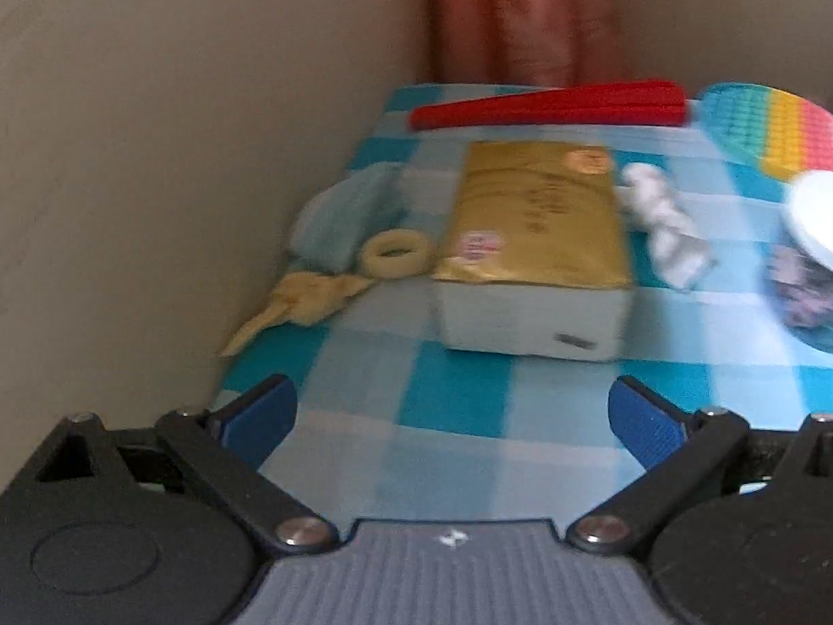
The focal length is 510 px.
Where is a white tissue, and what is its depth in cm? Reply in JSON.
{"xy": [680, 255], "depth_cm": 31.7}
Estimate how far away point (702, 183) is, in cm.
39.1
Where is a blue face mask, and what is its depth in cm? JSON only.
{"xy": [361, 206], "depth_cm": 34.2}
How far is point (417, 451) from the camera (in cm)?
24.0
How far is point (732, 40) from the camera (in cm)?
102.1
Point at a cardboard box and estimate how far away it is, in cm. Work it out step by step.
Pixel: (532, 274)
Opposite edges: (445, 240), (628, 256)
Size in the image = √((628 − 445)² + (256 − 240)²) = 184 px
Physical size ≈ 9.4 cm
Distance = focal length × physical size ÷ size in the image = 510 × 9.4 ÷ 184 = 26.1 cm
